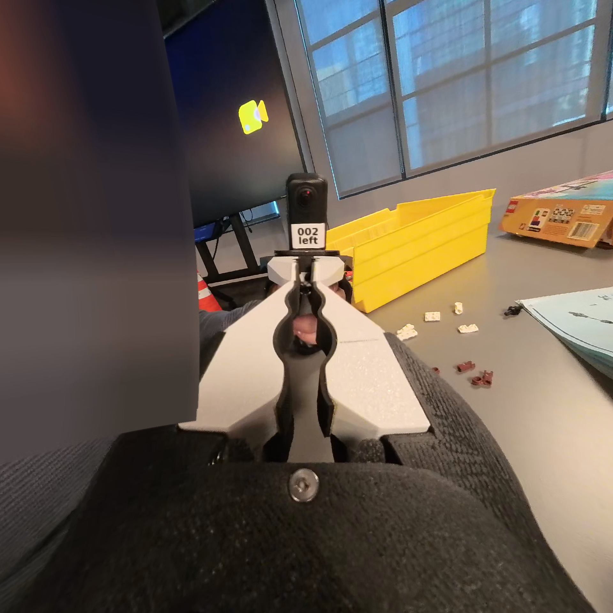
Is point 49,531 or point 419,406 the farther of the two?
point 49,531

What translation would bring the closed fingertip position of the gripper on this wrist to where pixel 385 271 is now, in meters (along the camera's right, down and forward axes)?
(0.111, -0.035, 0.206)

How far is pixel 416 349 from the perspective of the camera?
0.885ft

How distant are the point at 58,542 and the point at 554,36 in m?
3.636

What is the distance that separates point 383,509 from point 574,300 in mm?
346

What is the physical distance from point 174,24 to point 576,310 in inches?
81.93

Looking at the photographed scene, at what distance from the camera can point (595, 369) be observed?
0.191m

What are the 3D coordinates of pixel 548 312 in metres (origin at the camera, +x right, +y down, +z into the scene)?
(0.245, 0.006, 0.261)

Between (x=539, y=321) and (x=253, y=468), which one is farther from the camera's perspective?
(x=539, y=321)

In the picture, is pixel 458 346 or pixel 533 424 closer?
pixel 533 424

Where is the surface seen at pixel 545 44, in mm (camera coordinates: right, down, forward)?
(1909, -2093, 2057)

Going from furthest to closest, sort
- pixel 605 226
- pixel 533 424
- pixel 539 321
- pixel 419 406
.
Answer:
pixel 605 226 > pixel 539 321 > pixel 533 424 > pixel 419 406

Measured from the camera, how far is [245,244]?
194.8 centimetres

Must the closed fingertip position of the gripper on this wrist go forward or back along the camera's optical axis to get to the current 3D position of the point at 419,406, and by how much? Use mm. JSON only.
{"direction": "back", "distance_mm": 84}

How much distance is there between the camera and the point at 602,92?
2077 mm

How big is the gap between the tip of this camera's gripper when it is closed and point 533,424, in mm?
175

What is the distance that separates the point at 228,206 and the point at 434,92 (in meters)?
2.229

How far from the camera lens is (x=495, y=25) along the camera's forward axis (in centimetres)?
209.1

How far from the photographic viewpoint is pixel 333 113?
8.672 feet

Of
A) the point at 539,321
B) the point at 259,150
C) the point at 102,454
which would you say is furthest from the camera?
the point at 259,150

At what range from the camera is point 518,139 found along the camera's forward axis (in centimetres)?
233.9

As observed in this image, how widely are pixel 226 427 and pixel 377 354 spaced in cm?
5.1

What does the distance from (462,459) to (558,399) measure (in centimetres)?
18.6

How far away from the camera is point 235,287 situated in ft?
11.971

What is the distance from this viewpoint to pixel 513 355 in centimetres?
22.4

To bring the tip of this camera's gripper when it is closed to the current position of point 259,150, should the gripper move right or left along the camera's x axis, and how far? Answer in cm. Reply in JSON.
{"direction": "left", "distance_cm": 28.1}

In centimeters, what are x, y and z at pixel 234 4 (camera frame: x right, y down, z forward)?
(-35.4, -149.3, 127.1)
